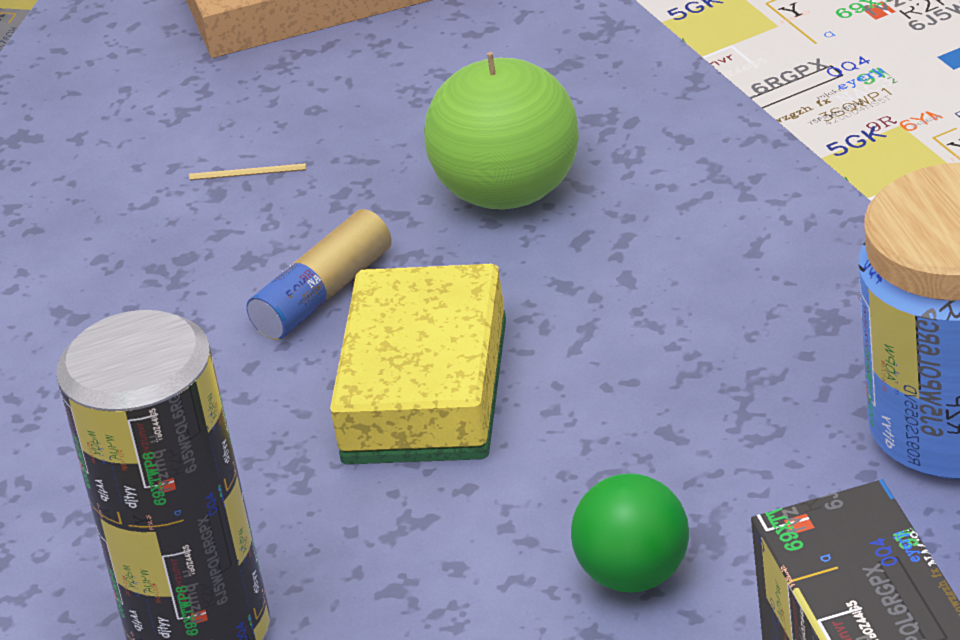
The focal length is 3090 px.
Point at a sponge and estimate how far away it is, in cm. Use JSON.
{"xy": [420, 365], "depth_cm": 119.7}
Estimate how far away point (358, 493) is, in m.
1.186
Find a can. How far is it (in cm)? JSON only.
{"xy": [163, 479], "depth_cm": 105.4}
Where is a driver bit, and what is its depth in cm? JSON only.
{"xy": [247, 172], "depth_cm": 136.6}
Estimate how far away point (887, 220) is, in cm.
111.4
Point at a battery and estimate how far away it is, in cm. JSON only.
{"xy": [318, 274], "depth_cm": 127.2}
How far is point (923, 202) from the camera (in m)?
1.120
